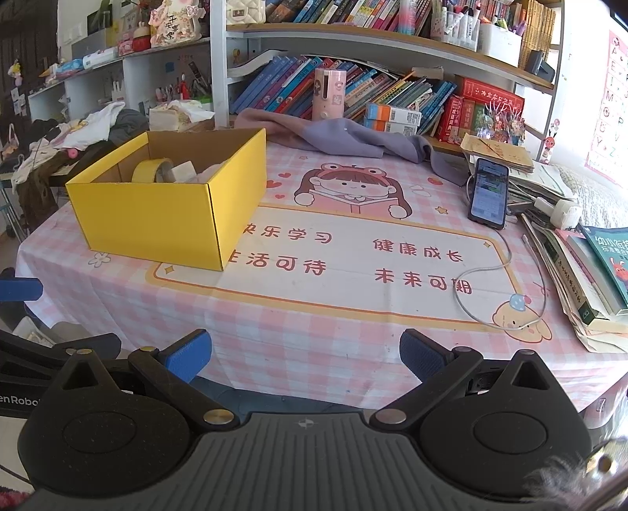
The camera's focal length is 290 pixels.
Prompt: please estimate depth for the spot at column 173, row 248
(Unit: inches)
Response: 13.3 inches from the camera.

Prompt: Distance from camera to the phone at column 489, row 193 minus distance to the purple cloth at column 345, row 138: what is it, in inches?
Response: -6.3 inches, approximately.

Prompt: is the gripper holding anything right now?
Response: no, nothing

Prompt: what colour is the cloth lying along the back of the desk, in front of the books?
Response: greyish purple

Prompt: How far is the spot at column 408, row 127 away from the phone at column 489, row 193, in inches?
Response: I get 12.7 inches.

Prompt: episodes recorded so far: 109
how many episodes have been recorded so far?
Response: 109 episodes

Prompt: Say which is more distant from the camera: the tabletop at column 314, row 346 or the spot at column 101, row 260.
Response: That's the spot at column 101, row 260.

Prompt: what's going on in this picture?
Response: a robot gripper is open in front of a desk with a checked tablecloth, an open cardboard box, a phone on a cable and shelves full of books behind it.

